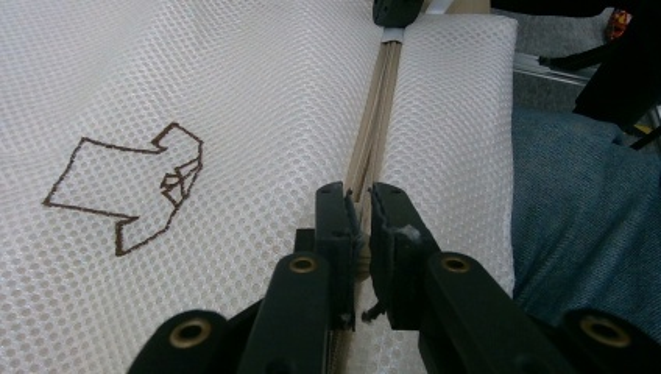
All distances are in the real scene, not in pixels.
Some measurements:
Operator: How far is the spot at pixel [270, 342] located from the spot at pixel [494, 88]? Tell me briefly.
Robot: Around 17.0 cm.
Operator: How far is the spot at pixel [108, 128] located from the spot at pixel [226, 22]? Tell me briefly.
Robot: Around 9.2 cm.
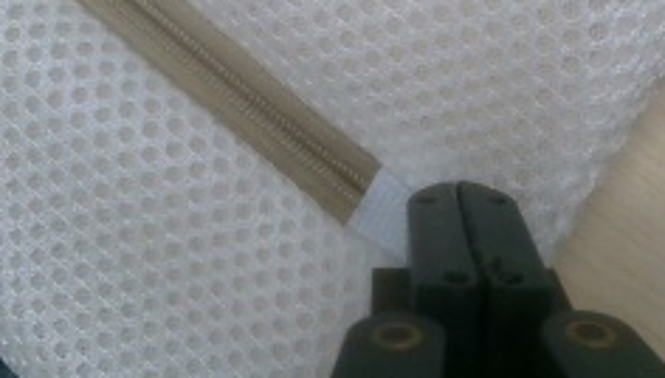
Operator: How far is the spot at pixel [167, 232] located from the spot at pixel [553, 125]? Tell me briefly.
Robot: Around 6.5 cm.
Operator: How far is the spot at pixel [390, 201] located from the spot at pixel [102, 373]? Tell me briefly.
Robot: Around 5.5 cm.
